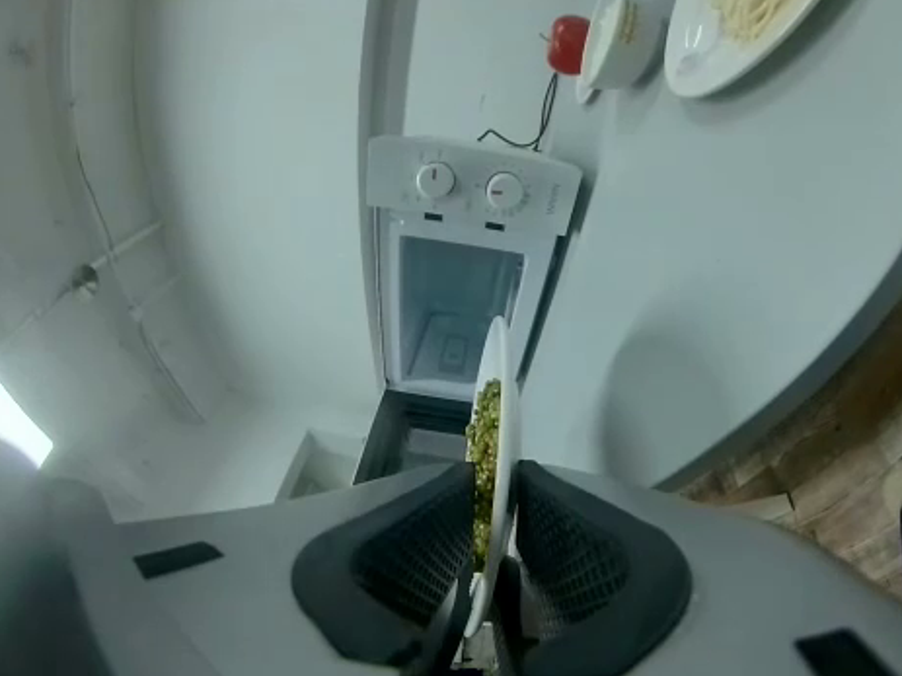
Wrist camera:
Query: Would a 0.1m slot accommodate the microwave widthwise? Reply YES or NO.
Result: NO
